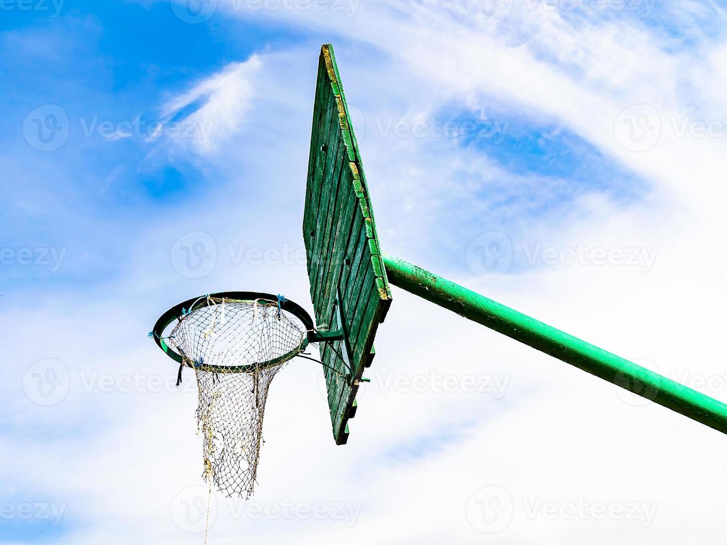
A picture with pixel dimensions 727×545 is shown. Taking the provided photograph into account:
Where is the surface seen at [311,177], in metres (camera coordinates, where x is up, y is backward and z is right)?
(0.85, -6.20, -0.46)

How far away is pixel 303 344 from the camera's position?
5.45 metres

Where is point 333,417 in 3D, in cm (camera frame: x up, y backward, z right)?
(-124, -599, -26)

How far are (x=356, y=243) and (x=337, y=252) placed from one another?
67 cm

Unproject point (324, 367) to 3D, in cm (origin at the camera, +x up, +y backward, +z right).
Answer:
(-90, -660, -37)

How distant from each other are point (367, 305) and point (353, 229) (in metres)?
0.59

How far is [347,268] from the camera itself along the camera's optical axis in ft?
16.6

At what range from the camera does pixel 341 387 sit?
5.56m

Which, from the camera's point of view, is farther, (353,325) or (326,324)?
(326,324)

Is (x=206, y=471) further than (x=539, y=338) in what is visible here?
Yes

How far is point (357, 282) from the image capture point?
15.5 feet

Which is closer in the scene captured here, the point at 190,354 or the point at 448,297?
the point at 448,297

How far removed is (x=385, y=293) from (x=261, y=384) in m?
1.90

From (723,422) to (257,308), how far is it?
3.47m

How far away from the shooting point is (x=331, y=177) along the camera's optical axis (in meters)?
5.33

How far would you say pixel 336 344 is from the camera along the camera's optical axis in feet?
18.8

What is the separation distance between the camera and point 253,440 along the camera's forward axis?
5510 mm

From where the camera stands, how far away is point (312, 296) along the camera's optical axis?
6724 mm

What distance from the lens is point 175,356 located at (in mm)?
5501

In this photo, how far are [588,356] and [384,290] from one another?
54.4 inches

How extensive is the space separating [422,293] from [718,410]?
2094mm
